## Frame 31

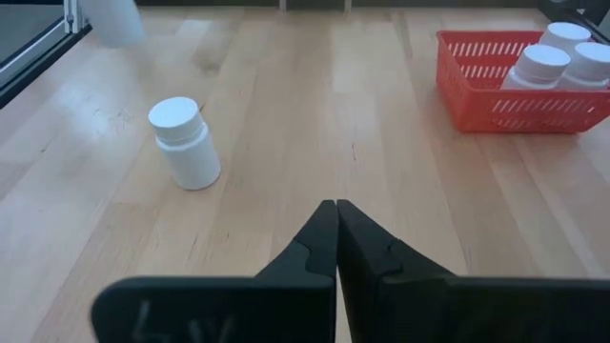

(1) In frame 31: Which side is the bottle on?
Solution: left
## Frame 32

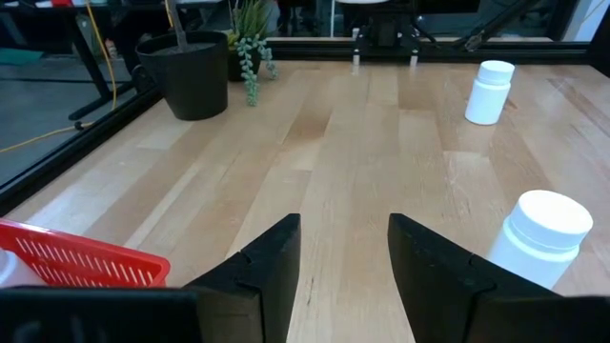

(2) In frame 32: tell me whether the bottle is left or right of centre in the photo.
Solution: right
